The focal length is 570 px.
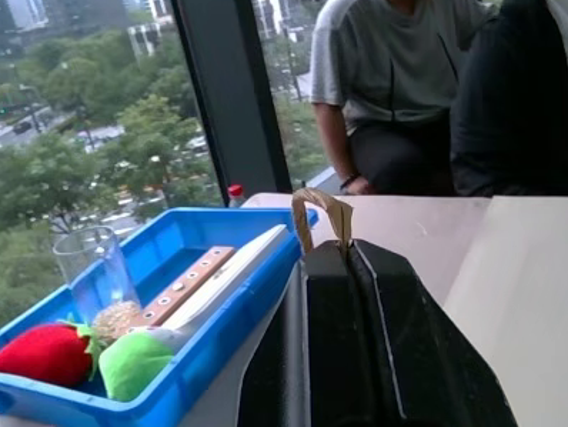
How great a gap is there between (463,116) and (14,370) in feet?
2.598

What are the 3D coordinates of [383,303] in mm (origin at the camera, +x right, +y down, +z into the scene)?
(13, 12, 72)

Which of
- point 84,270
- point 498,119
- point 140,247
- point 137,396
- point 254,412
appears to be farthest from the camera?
point 498,119

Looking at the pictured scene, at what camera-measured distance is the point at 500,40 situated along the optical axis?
3.043 feet

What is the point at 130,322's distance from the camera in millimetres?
562

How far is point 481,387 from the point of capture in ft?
0.211

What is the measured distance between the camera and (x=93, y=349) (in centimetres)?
52.5

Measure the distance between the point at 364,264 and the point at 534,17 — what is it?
0.967 meters

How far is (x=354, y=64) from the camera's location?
4.293ft

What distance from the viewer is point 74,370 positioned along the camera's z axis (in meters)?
0.518

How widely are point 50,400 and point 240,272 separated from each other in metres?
0.209

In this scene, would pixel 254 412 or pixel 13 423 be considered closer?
pixel 254 412

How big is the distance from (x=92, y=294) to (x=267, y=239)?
0.622 feet

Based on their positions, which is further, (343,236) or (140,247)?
(140,247)

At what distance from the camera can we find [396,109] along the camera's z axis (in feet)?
4.430

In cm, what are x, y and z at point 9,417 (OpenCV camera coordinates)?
(-25.0, 18.6, 51.0)

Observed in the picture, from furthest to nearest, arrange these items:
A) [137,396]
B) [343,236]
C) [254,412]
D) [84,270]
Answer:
1. [84,270]
2. [137,396]
3. [343,236]
4. [254,412]

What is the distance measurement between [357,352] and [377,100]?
4.336 feet

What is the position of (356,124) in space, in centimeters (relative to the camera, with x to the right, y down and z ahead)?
(17.1, -21.0, 136.8)

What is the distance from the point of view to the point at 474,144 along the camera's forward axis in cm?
96.9

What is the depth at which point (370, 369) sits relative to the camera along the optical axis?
6.4cm

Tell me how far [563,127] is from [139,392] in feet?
2.634
